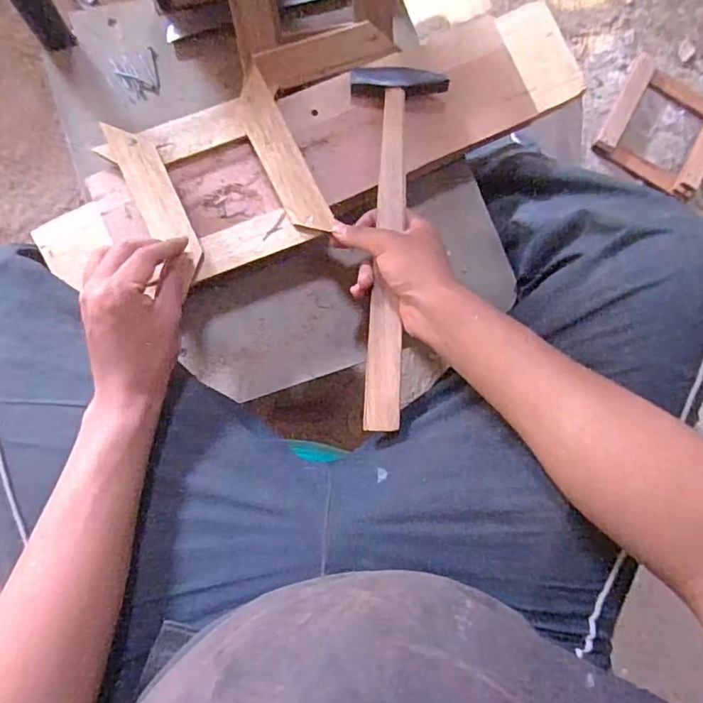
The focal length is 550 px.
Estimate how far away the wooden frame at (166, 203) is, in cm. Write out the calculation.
Edges: (135, 205), (297, 144)
True size across the view ≈ 15.5 cm
Size in pixels = √((297 - 135)² + (205 - 144)²) = 173 px
Distance = focal length × true size / size in pixels = 550 × 15.5 / 173 = 49.3 cm
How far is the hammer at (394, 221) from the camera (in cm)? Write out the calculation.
Edges: (394, 67), (394, 431)
True size across the view ≈ 32.1 cm
Size in pixels = 431 - 67 = 364 px
Distance = focal length × true size / size in pixels = 550 × 32.1 / 364 = 48.5 cm
